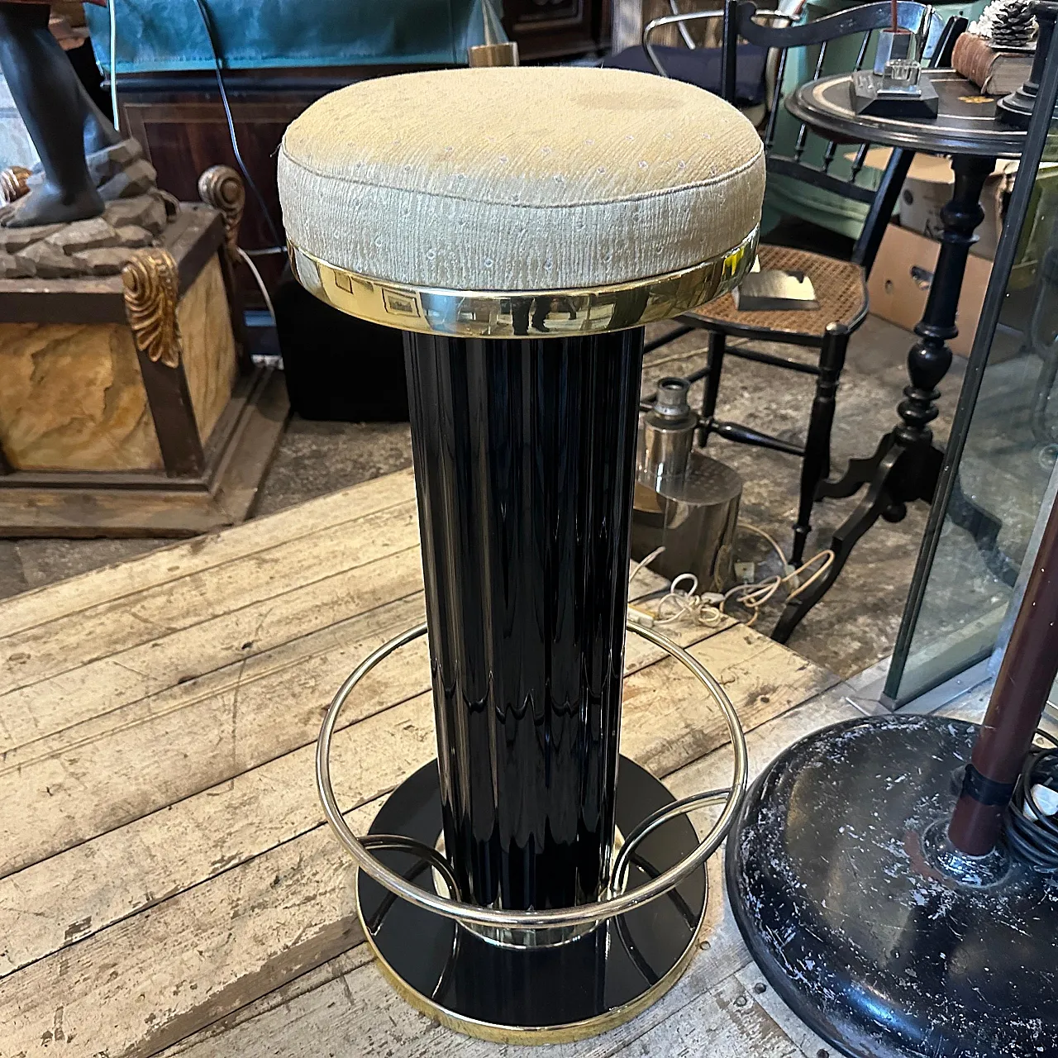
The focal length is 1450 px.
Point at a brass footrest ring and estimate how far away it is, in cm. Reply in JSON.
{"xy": [551, 913], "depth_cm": 133.1}
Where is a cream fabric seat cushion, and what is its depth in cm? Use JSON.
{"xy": [520, 177], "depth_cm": 114.7}
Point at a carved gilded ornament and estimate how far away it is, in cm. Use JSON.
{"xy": [154, 304], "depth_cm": 220.0}
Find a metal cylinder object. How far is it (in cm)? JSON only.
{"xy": [683, 496], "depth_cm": 215.5}
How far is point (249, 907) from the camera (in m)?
1.52
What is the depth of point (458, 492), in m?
1.29
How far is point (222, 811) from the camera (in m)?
1.60
